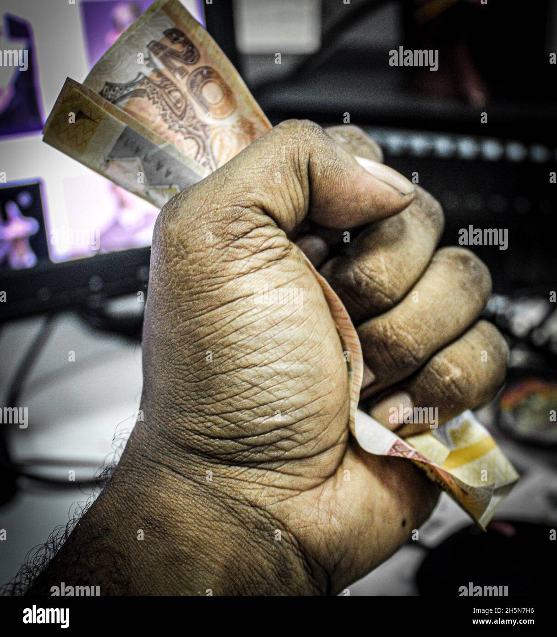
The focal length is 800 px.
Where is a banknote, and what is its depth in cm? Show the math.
Position in the image: (449, 460)
Endpoints: (355, 418), (512, 487)
Span in the image = sqrt((512 - 355)**2 + (487 - 418)**2) = 171 px
Real span ~ 5.2 cm
Depth = focal length * real span / span in the image = 800 * 5.2 / 171 = 24.3 cm
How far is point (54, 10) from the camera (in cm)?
29.0
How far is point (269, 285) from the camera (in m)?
0.217
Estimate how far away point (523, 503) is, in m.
0.296
